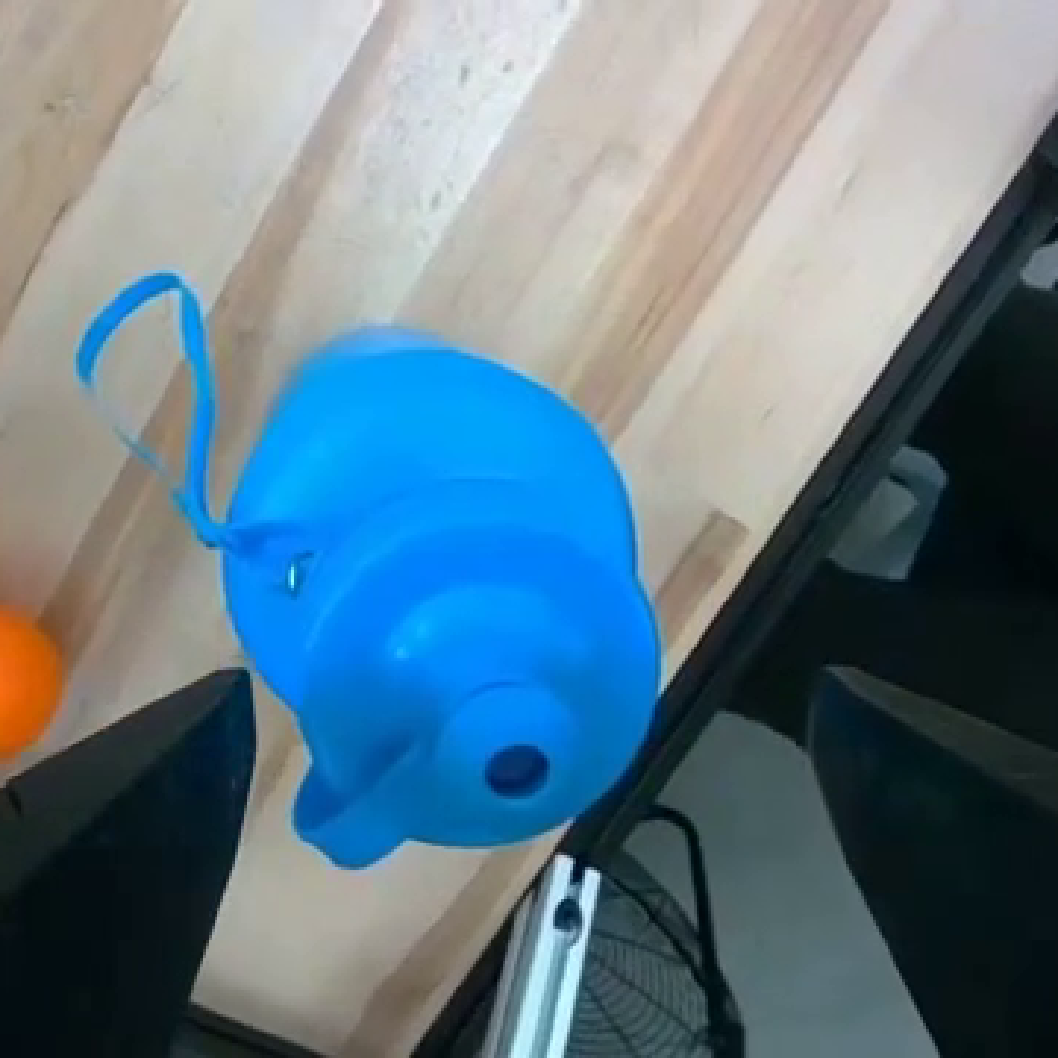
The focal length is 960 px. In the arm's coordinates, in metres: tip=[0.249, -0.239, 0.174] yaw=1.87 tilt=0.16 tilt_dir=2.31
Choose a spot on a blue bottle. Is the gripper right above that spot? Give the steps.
Blue bottle: at (442, 624)
Spot straight below the gripper: (540, 702)
Gap right in the picture ≈ -0.011 m
Gap up in the picture ≈ 0.009 m
Picture right, in the arm's axes = (cos(yaw), sin(yaw)) = (cos(1.87), sin(1.87)) = (-0.295, 0.956)
Picture up, in the arm's axes = (-sin(yaw), cos(yaw)) = (-0.956, -0.295)
Move = gap right × picture right + gap up × picture up = -0.011 × (-0.295, 0.956) + 0.009 × (-0.956, -0.295) = (-0.005, -0.013) m
Target = tip + move = (0.249, -0.239) + (-0.005, -0.013) = (0.244, -0.252) m
Length of the move = √((-0.005)² + (-0.013)²) = 0.014 m
Lined up (within 0.02 m)? 0.014 < 0.02, so yes
